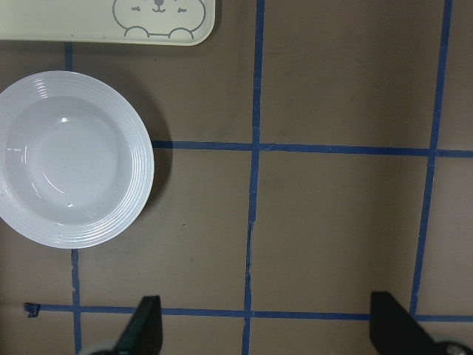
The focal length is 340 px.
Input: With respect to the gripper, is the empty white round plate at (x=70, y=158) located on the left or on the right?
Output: Left for the empty white round plate at (x=70, y=158).
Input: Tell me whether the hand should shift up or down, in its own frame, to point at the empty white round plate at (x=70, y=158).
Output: Shift up.
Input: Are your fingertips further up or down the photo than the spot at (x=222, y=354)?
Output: In the photo, the fingertips appear further up.
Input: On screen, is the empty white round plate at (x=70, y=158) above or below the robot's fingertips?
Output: In the image, the empty white round plate at (x=70, y=158) is above the robot's fingertips.
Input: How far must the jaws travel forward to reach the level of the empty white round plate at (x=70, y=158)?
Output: 12 in from the fingertips.
